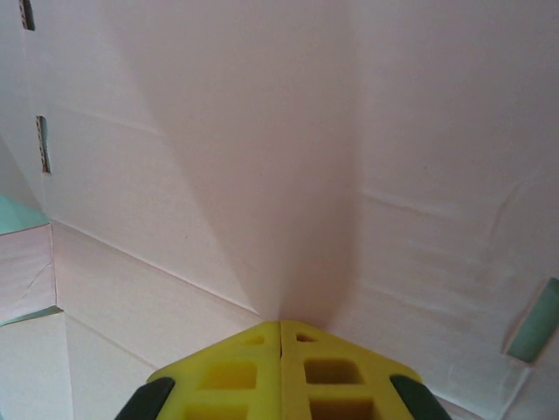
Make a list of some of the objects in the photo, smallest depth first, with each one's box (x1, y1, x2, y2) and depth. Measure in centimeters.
white cardboard box: [0, 0, 559, 419], 7.2 cm
white cardboard box: [0, 225, 57, 326], 13.2 cm

